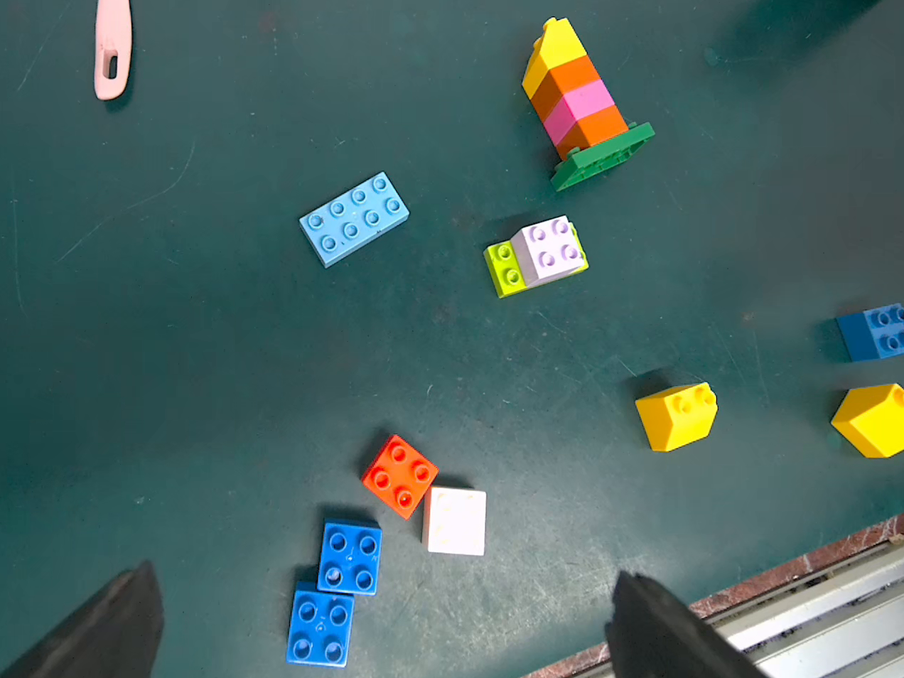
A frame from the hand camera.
1. Could you tell me whether the light-blue brick at (x=367, y=211) would fit into a gap 2 centimeters wide? Reply YES or NO.
NO.
2. The light-blue brick at (x=367, y=211) — real length?
6.2 centimeters.
